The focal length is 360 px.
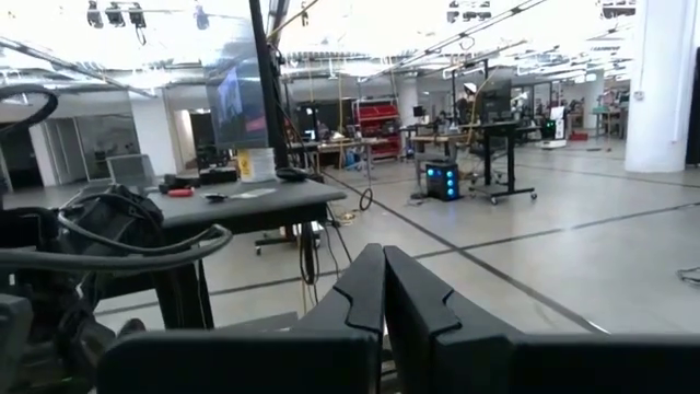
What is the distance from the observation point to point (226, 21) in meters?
0.717

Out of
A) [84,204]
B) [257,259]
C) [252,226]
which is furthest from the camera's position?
[257,259]

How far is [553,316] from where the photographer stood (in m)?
1.927

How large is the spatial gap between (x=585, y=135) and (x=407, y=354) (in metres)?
6.862

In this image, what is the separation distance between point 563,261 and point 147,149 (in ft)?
17.530

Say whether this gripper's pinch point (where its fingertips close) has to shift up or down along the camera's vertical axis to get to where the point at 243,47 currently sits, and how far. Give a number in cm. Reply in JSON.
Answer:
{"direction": "up", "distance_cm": 29.4}

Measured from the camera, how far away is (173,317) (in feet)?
2.168

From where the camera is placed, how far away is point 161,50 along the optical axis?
4.893 metres

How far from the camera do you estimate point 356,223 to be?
394.2 centimetres

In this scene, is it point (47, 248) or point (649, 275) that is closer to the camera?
point (47, 248)

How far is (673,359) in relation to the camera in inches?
1.38

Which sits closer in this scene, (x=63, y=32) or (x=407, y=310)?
(x=407, y=310)

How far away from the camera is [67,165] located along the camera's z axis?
16.301 feet

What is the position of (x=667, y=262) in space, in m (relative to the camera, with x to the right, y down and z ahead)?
(2.169, 0.435, 2.414)

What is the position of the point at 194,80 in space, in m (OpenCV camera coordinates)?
(-2.274, -1.710, 5.123)

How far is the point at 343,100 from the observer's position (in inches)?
219.72

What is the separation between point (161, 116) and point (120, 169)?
1580 millimetres

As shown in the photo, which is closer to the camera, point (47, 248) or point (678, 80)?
point (47, 248)

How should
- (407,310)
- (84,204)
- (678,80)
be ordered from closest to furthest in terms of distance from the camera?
(407,310) < (84,204) < (678,80)

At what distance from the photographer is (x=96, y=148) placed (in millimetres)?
5031

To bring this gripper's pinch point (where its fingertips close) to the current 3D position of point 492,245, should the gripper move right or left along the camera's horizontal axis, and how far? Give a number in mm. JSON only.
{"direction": "right", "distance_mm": 1175}

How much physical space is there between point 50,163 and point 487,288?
18.318ft

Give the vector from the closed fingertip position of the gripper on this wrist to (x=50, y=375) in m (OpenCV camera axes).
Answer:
(-0.266, 0.132, 0.191)

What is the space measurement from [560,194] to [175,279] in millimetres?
4626

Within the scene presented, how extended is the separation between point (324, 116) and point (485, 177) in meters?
2.561

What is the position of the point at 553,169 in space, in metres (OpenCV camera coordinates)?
(3.125, -0.455, 5.450)

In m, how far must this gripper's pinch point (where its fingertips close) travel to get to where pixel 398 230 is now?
3.503
